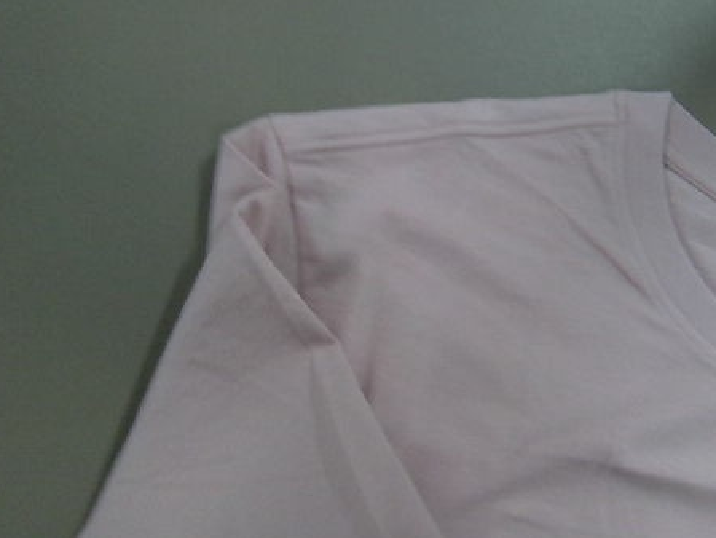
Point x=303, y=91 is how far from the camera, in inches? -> 10.4 inches.
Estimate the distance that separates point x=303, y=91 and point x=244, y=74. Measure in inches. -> 0.8 inches.
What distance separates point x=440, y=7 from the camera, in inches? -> 11.0 inches.
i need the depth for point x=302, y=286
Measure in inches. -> 9.8 inches.
